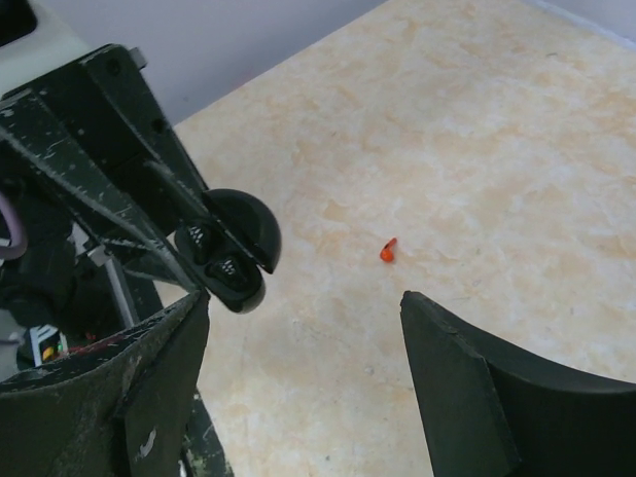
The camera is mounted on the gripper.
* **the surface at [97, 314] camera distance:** 48.5 cm
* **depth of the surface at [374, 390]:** 39.3 cm
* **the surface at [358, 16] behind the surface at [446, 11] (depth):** 10.2 cm
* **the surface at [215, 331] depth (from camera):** 46.4 cm
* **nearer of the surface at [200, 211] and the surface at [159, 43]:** the surface at [200, 211]
